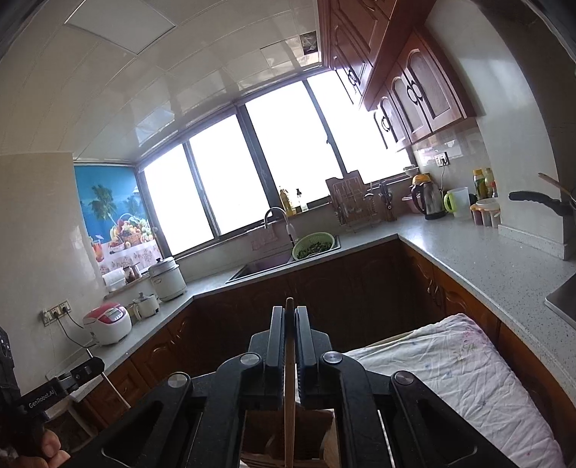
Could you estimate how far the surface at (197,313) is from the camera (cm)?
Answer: 152.8cm.
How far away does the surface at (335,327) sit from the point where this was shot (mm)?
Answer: Estimated at 1390mm.
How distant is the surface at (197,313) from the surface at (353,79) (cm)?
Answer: approx 196.7cm
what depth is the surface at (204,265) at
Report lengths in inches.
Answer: It's 83.9in away.
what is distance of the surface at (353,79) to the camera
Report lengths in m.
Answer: Estimated at 1.298m.
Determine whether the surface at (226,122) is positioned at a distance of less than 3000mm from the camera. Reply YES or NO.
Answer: YES
